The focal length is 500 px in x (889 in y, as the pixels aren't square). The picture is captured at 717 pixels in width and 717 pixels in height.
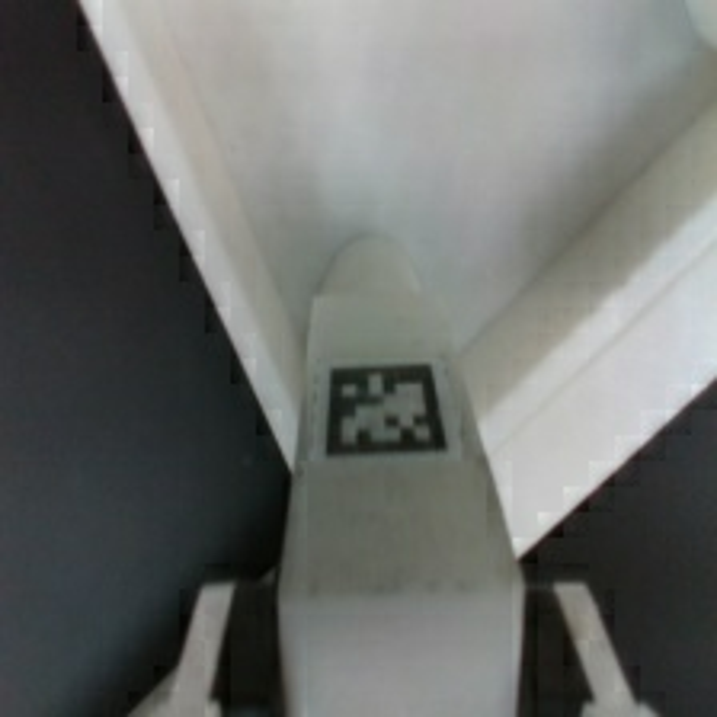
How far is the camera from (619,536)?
6.91 inches

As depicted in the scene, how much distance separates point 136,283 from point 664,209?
14.5cm

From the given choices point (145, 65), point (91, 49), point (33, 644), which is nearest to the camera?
point (145, 65)

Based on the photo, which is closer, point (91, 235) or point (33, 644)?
point (91, 235)

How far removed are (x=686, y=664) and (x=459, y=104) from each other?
0.15 m

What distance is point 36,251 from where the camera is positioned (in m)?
0.14

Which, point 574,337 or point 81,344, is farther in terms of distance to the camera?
point 81,344

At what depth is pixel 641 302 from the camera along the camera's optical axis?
0.13 m

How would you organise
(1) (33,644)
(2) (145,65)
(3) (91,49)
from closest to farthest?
(2) (145,65), (3) (91,49), (1) (33,644)

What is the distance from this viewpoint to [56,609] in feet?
0.56

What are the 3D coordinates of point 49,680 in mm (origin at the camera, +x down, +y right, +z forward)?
(65, -110, 178)

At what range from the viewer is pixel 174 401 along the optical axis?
15.7cm

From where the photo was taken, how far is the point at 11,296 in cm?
14.7

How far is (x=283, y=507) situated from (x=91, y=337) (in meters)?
0.07

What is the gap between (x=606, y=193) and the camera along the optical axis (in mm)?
146

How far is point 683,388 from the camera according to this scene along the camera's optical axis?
13.2 centimetres

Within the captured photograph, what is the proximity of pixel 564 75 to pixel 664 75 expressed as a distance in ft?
0.09

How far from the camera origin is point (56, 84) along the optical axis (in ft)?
0.44

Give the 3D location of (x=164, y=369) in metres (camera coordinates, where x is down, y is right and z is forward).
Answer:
(0.003, -0.061, 0.155)

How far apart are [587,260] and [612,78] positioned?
0.03 meters

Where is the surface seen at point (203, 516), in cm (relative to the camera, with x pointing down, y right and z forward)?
(3.0, -5.3, 16.6)

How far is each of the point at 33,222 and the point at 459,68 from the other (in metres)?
0.12

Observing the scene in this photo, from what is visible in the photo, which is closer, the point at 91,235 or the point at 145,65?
the point at 145,65
